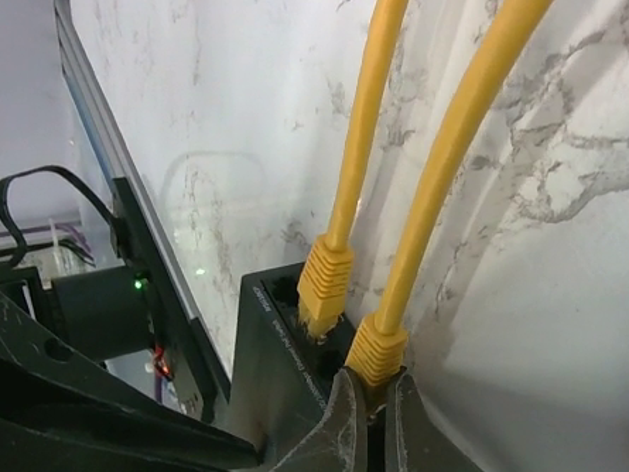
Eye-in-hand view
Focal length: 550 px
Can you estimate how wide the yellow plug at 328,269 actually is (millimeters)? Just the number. 14
